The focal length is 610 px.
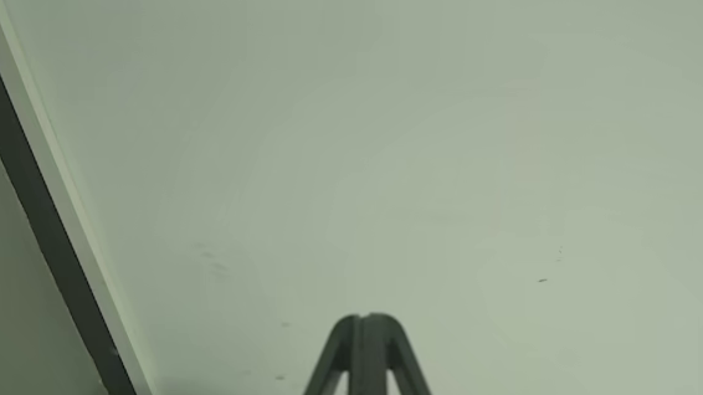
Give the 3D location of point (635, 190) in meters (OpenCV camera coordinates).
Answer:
(0.280, -0.007, 0.595)

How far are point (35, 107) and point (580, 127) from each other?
0.534 metres

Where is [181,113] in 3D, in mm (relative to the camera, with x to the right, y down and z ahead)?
(-165, -81, 619)

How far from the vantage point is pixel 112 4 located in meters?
0.581

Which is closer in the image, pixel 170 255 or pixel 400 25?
pixel 400 25

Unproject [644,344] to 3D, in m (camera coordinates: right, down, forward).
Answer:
(0.329, 0.162, 0.646)

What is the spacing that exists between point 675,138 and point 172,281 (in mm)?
546

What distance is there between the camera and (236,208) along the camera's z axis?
25.79 inches

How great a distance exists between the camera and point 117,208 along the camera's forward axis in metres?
0.660

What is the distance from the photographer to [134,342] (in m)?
0.731

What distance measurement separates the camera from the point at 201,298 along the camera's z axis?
27.63 inches

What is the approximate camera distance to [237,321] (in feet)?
2.333

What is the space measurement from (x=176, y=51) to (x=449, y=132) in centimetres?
27.0

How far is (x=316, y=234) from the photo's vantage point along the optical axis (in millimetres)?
664

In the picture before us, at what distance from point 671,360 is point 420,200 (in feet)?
1.113

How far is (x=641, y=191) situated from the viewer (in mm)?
595

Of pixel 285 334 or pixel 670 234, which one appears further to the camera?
pixel 285 334

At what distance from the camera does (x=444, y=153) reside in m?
0.624

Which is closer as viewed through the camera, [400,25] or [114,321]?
[400,25]

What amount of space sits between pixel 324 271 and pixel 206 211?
145 mm

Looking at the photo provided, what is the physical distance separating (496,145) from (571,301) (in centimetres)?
18.9
